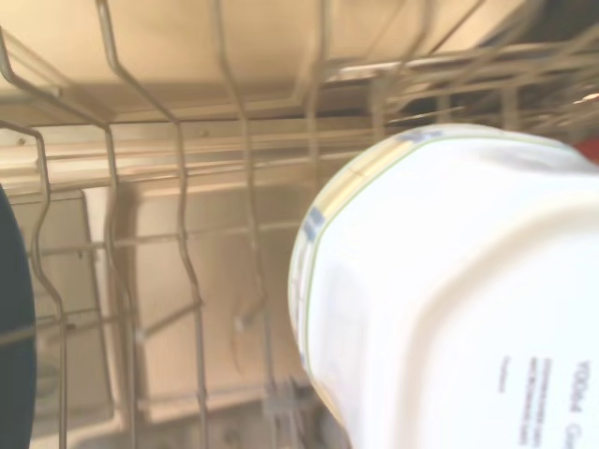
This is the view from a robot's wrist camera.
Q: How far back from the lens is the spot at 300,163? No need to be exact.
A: ~28 cm
